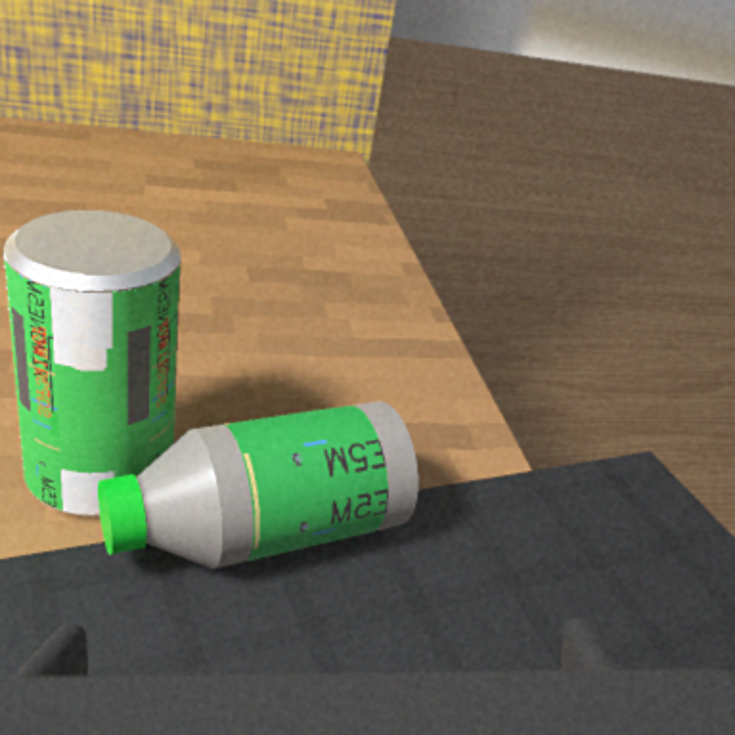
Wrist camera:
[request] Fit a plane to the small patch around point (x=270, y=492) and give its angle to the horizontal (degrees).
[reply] 51
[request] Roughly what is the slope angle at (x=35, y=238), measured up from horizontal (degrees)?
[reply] 0
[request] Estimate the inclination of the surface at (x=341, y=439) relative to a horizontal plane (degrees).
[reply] 17
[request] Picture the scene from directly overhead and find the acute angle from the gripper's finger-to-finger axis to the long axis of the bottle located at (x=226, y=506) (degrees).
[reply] 26
